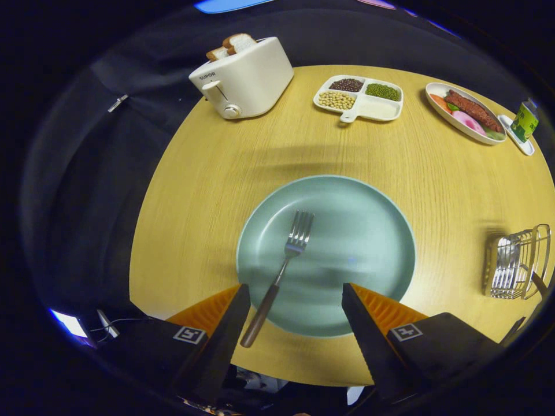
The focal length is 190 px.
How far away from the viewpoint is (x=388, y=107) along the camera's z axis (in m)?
0.24

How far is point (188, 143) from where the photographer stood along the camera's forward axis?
15.63 inches

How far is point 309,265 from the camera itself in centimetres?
21.0

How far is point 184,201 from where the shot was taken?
326 millimetres

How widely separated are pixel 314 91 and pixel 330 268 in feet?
1.27

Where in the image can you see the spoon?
(506,254)

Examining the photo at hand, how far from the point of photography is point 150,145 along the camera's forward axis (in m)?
0.64

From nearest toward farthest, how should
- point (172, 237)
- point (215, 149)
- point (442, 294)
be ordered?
point (442, 294) → point (172, 237) → point (215, 149)

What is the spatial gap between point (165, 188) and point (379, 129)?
17.06 inches

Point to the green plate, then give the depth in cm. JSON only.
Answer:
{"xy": [373, 231], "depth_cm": 19.6}

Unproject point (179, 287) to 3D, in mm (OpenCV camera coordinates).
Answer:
(-175, 154, 271)

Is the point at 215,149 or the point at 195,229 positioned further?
the point at 215,149

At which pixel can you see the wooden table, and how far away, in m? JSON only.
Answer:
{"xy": [200, 202], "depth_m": 0.310}

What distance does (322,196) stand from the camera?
0.749 ft

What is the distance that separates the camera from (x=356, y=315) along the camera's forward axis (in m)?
0.10

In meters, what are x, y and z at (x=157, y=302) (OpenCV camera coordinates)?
(-0.252, 0.212, 0.280)

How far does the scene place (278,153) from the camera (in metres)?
0.29

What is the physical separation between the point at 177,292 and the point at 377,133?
45.0 centimetres

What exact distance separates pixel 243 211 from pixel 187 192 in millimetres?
141

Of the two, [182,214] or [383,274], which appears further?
[182,214]
